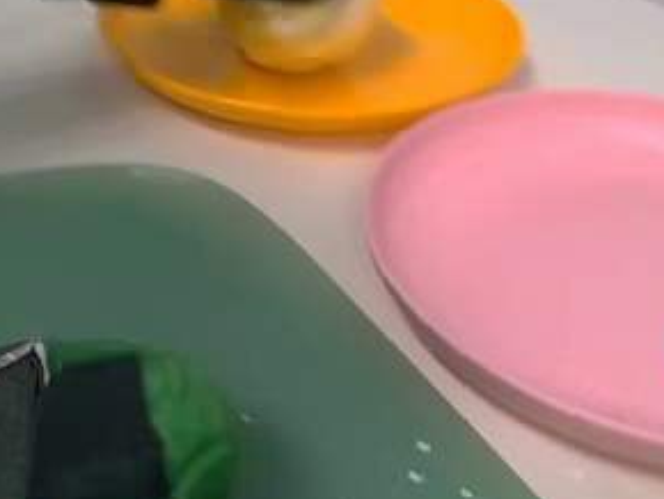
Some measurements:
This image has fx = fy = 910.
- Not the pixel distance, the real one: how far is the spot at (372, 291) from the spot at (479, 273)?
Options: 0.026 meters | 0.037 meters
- 0.037 meters
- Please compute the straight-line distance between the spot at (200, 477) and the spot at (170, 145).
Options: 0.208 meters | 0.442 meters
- 0.208 meters
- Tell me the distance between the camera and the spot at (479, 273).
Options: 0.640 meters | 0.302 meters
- 0.302 meters
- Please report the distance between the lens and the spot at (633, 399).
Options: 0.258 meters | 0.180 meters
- 0.258 meters
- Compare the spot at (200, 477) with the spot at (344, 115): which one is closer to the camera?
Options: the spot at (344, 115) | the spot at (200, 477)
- the spot at (200, 477)
